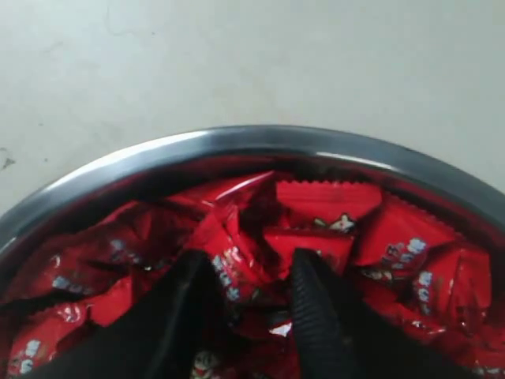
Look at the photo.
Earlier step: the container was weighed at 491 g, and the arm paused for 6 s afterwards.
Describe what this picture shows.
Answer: A dark gripper is over a round metal container filled with shiny red wrapped packets, on a pale surface.
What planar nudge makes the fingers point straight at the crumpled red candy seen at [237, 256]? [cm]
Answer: 0.3 cm to the left, 1.2 cm up
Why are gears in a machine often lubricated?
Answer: Lubrication reduces friction and wear between the gear teeth.
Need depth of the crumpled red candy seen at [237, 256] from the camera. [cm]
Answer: roughly 10.8 cm
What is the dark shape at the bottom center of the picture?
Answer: Gripper fingers
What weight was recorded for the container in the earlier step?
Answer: 491 g
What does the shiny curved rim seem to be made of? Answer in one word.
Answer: Metal
